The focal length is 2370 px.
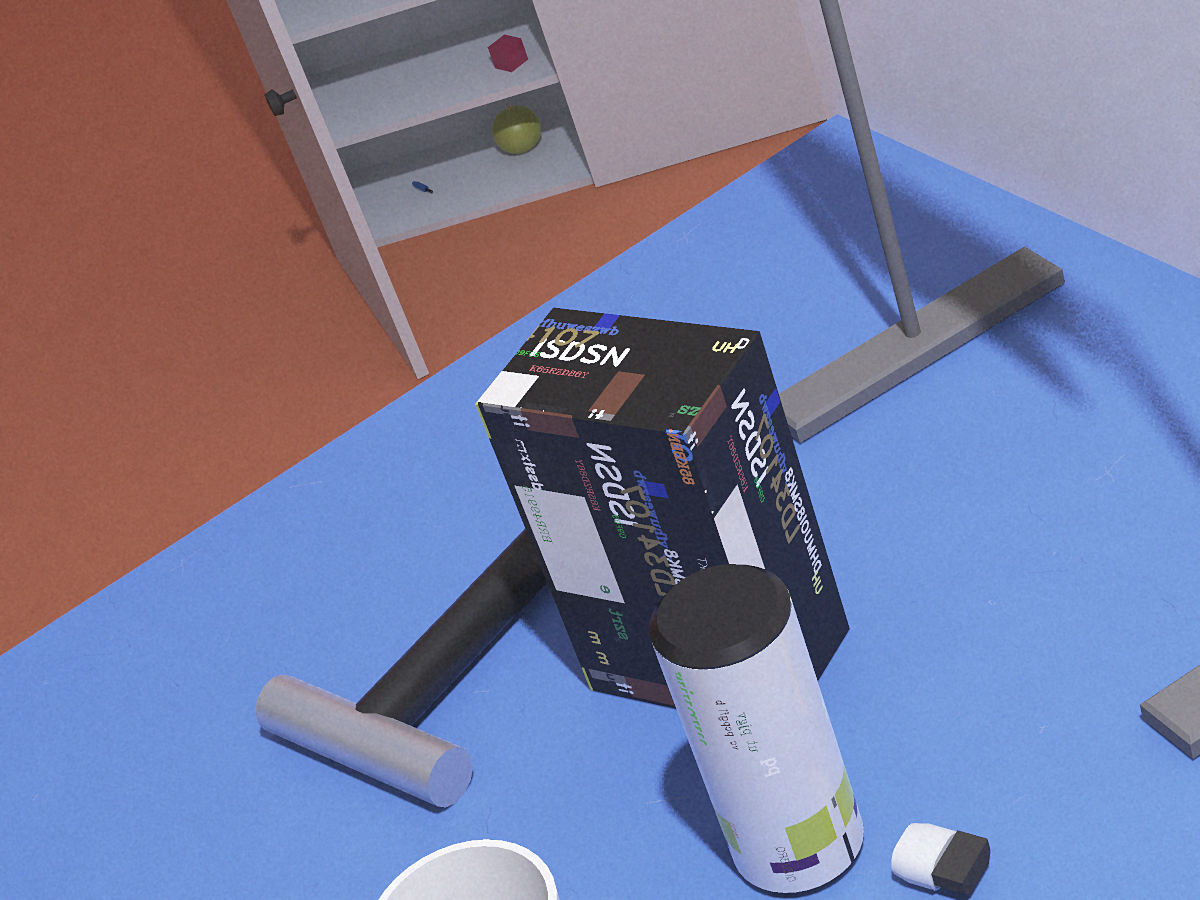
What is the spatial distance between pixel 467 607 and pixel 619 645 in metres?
0.094

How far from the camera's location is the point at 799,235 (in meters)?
1.269

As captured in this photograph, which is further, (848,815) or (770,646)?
(848,815)

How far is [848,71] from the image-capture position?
3.483 feet

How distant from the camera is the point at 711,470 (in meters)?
0.910

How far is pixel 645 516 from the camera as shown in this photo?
93.8cm

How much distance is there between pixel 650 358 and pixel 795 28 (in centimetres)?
183.4

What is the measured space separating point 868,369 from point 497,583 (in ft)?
0.695

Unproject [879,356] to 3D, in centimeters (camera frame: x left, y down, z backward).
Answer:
(-13.5, -4.5, -114.9)

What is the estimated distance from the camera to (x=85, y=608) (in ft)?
3.918

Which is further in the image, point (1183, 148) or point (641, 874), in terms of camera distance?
point (1183, 148)

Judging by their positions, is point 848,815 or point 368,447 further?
point 368,447

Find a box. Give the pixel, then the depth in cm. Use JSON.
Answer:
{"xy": [653, 481], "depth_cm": 92.0}

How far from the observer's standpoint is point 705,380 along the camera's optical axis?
0.912 m

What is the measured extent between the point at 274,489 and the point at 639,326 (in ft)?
1.109

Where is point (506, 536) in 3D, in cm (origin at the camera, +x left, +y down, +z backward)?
(4.5, 4.2, -114.3)

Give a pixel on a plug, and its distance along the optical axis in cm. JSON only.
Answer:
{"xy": [940, 858], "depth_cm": 89.8}

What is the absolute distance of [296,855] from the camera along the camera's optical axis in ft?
3.336

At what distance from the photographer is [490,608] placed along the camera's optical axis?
107.3 centimetres
